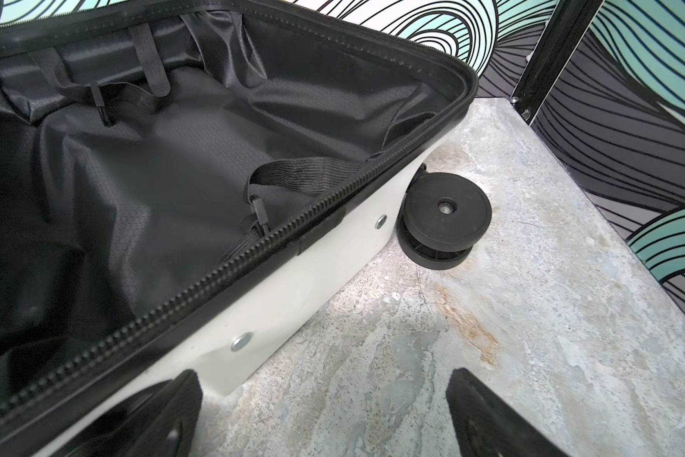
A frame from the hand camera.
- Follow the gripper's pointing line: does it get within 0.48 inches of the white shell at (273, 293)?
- nope
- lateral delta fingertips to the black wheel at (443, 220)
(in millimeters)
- right 90 millimeters
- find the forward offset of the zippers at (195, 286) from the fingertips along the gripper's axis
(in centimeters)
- ~0.9 centimeters
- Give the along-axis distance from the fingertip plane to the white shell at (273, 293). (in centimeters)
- ~3.9 centimeters
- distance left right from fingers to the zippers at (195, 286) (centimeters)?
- left 4.1 centimeters
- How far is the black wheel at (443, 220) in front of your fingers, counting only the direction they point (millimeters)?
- ~113 millimeters
